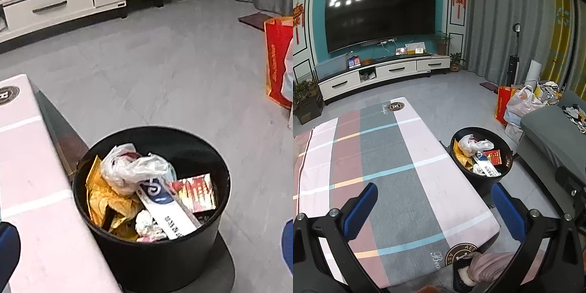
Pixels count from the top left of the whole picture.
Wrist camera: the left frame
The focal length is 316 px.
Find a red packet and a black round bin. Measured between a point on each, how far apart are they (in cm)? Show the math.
Red packet: at (199, 192), depth ~ 46.9 cm
Black round bin: at (158, 256), depth ~ 36.1 cm
Offset in the image plane ~ 8.6 cm
Depth offset = 46.9 - 36.1 = 10.8 cm
Distance = sqrt(offset in the image plane**2 + depth offset**2) = sqrt(8.6**2 + 10.8**2) = 13.8 cm
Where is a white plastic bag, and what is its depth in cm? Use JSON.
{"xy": [132, 167], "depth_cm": 42.0}
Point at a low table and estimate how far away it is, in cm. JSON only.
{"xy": [35, 262], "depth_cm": 34.2}
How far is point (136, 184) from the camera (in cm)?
44.9
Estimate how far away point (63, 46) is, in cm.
185.1
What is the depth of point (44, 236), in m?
0.371
